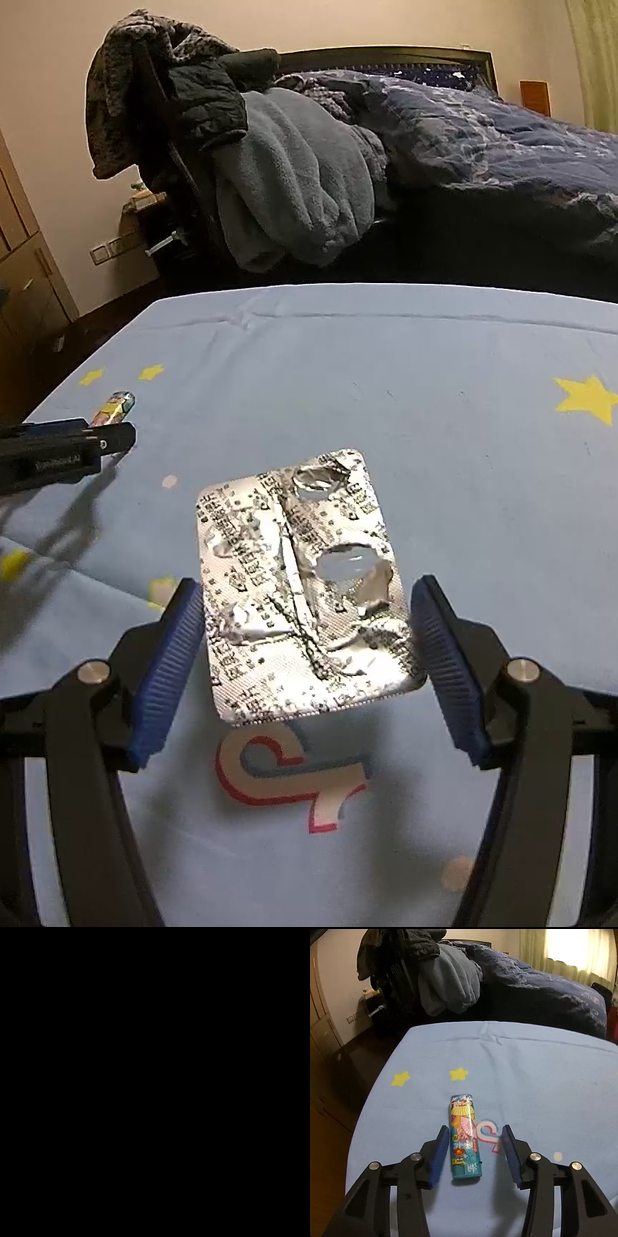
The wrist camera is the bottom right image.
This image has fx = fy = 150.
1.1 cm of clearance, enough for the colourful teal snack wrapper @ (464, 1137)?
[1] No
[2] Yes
[1]
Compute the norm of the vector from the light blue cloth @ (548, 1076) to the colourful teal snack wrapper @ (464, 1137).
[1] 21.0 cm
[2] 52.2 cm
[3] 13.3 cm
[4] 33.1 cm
[3]
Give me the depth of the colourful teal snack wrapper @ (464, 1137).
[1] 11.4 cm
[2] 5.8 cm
[1]
